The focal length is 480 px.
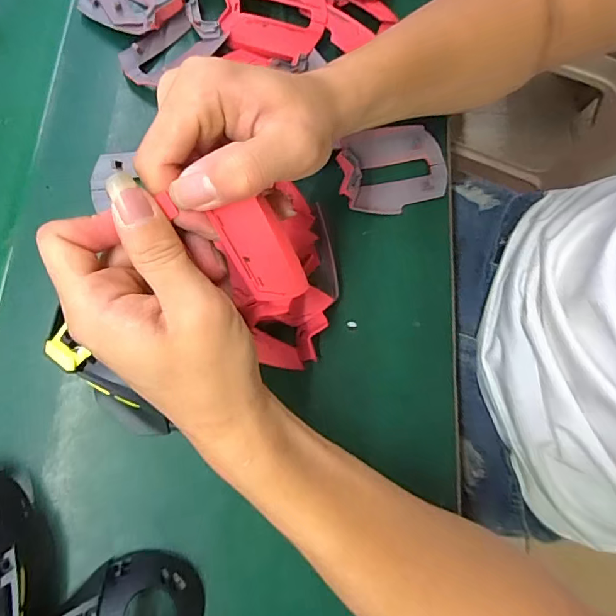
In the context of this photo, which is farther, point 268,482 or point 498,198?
point 498,198

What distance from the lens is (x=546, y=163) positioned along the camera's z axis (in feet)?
3.094

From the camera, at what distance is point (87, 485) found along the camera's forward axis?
283 millimetres

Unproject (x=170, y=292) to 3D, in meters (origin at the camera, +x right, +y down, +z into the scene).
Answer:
(-0.055, -0.007, 0.181)

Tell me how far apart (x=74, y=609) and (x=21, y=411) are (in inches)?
4.25

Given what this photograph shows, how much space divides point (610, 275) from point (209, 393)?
0.990ft

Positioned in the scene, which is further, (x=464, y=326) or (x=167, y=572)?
(x=464, y=326)

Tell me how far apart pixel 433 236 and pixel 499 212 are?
15.8cm

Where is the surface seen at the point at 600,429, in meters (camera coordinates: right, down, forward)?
(0.191, 0.076, 0.371)

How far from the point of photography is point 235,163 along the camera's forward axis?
174mm

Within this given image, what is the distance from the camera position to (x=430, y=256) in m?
0.345

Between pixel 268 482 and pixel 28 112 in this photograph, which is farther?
pixel 28 112

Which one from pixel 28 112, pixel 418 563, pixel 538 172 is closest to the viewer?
pixel 418 563

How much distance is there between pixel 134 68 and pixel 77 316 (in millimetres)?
227

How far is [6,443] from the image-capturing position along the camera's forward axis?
0.278 m

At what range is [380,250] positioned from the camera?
0.338m

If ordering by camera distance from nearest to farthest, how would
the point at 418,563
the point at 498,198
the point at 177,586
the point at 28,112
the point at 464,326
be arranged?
the point at 418,563 → the point at 177,586 → the point at 28,112 → the point at 464,326 → the point at 498,198

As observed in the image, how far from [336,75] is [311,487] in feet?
0.640

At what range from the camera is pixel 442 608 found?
0.236 metres

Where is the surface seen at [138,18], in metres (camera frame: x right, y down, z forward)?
(-0.128, -0.219, 0.315)

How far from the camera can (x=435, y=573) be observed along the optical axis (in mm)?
238

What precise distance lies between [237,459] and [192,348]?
57 mm

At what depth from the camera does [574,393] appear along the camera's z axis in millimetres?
379
